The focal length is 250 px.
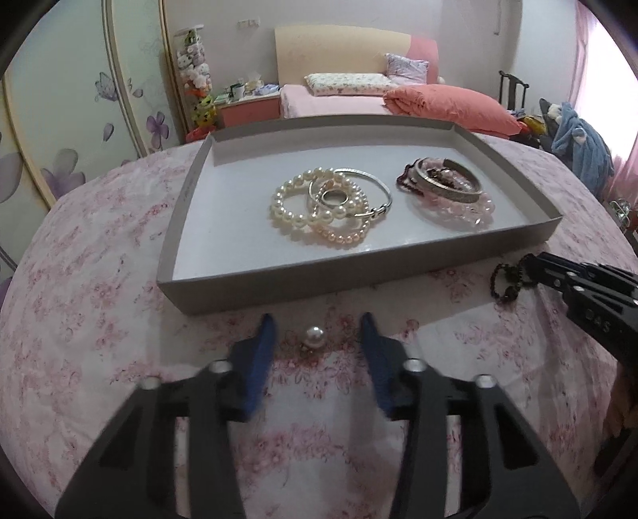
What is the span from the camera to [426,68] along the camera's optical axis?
1544 mm

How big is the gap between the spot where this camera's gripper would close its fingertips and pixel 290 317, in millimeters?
16

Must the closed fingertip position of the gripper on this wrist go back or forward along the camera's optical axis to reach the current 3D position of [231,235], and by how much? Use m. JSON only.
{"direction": "forward", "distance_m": 0.041}

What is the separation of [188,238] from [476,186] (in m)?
0.24

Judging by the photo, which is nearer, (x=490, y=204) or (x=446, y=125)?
(x=490, y=204)

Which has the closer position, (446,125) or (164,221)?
(164,221)

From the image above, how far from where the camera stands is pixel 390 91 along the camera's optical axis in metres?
1.18

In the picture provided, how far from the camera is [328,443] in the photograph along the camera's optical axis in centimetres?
9.0

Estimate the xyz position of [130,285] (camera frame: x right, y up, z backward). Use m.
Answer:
(-0.142, -0.019, -0.145)

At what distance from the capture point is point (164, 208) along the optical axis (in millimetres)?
201

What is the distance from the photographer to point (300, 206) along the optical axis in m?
0.19

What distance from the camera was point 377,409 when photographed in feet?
0.33

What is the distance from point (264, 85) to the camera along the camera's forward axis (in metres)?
1.64

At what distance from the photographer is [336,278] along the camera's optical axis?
12.7 cm

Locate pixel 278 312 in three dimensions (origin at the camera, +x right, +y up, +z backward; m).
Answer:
(-0.022, -0.029, -0.135)

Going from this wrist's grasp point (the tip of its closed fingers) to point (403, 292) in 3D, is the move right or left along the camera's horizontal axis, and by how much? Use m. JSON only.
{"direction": "right", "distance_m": 0.052}

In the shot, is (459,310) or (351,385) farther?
(459,310)

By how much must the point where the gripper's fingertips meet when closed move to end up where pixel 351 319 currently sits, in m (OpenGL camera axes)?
(0.019, 0.003, -0.001)

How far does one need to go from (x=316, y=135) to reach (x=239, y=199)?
125 millimetres

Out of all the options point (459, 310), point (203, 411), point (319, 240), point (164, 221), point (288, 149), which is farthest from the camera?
point (288, 149)

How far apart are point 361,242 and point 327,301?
5.0 centimetres

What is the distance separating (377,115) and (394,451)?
31.7 centimetres

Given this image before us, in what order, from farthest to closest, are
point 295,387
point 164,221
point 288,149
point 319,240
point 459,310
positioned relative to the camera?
1. point 288,149
2. point 164,221
3. point 319,240
4. point 459,310
5. point 295,387

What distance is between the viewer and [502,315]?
4.94 inches

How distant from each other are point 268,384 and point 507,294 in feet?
0.53

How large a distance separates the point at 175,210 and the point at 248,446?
14.7cm

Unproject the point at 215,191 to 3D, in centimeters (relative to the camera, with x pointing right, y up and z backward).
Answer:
(-9.6, 6.5, -21.0)
